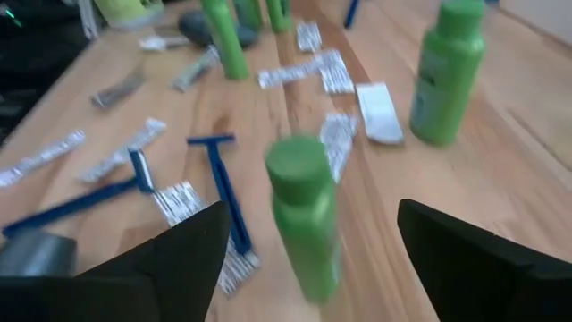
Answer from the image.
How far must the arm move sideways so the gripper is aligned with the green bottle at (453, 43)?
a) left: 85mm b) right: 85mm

b)

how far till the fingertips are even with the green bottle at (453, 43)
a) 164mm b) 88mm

b)

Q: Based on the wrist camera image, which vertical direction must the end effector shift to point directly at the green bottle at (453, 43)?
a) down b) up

b)

